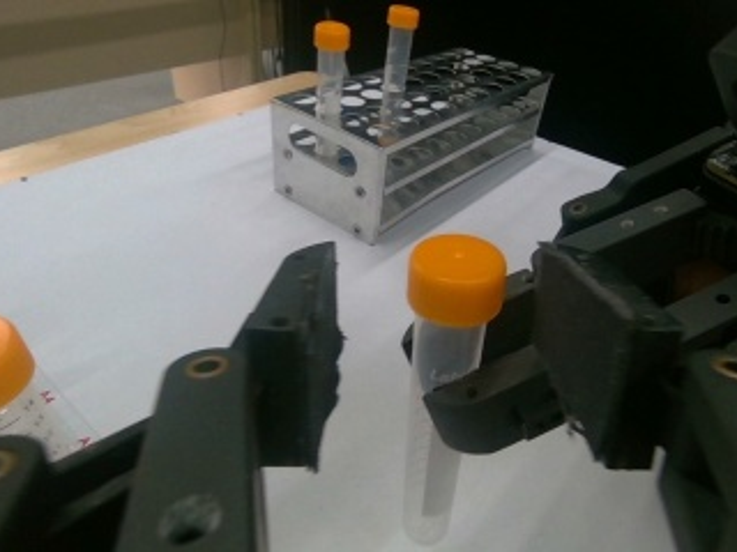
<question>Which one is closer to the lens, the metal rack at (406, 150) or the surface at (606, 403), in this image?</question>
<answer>Of the metal rack at (406, 150) and the surface at (606, 403), nearest the camera position is the surface at (606, 403).</answer>
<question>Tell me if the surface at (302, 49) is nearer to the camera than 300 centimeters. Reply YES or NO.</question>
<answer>YES.</answer>
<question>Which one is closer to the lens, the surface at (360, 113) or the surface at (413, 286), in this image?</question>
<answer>In the comparison between the surface at (360, 113) and the surface at (413, 286), the closer to the camera is the surface at (413, 286).</answer>
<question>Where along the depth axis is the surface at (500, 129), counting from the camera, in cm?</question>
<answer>Relative to the camera, the surface at (500, 129) sits at a depth of 41.9 centimeters.</answer>
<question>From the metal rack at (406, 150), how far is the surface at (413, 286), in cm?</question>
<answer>The distance from the metal rack at (406, 150) to the surface at (413, 286) is 24.1 centimeters.</answer>
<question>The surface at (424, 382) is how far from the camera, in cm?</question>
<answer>The surface at (424, 382) sits 12.2 centimeters from the camera.</answer>
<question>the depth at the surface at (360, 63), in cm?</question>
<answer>Measured from the camera, the surface at (360, 63) is 148.0 centimeters away.</answer>
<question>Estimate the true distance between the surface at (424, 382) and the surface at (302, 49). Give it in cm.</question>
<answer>From the surface at (424, 382) to the surface at (302, 49) it is 154.9 centimeters.</answer>
